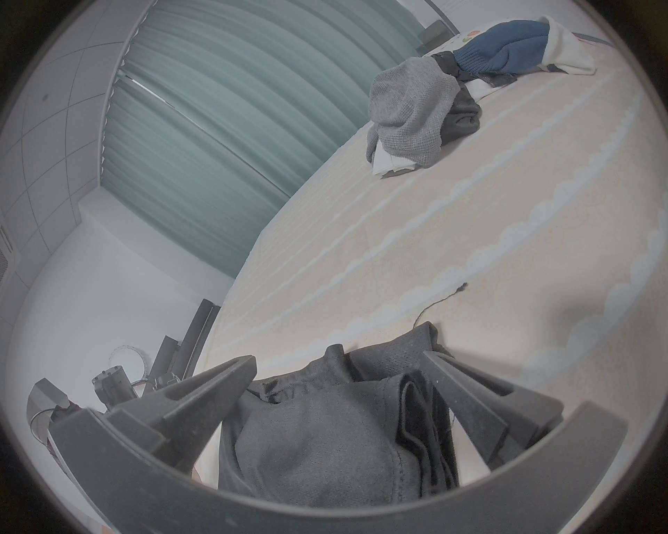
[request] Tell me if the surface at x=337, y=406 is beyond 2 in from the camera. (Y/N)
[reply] Y
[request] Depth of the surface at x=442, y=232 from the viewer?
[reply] approximately 0.138 m
